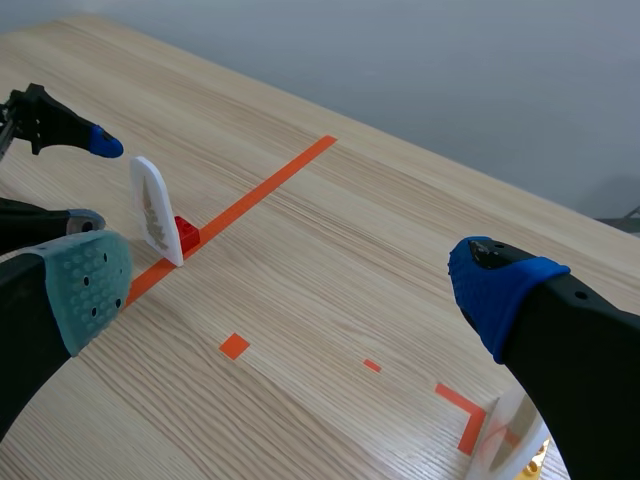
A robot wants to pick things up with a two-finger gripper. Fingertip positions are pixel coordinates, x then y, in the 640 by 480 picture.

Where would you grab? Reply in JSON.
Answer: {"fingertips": [[125, 201], [172, 174]]}

